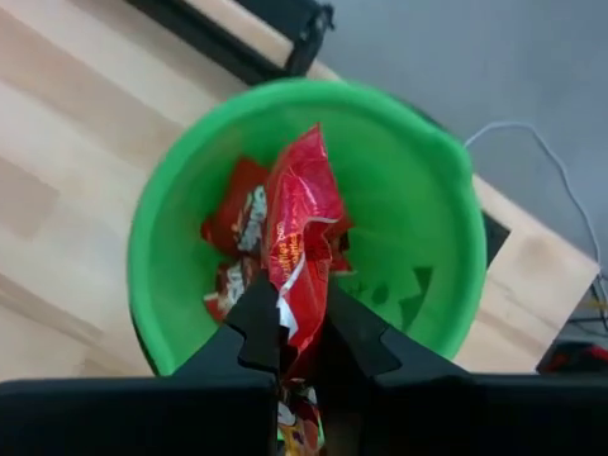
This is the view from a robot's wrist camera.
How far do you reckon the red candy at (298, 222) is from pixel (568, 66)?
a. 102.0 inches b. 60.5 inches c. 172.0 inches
b
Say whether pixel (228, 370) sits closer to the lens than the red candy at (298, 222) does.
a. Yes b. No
a
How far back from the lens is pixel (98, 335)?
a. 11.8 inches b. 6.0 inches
a
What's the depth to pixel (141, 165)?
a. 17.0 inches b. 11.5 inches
b
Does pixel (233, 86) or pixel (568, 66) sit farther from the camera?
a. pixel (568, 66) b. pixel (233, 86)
a
